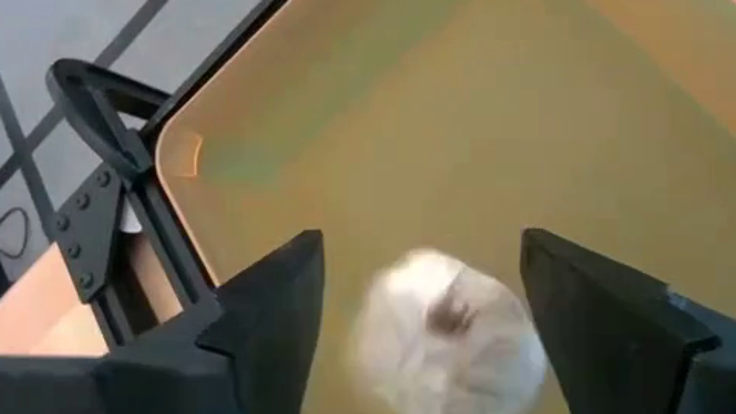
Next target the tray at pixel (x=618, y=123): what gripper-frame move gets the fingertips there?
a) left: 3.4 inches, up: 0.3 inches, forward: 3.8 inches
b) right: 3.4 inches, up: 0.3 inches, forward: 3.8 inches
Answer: b
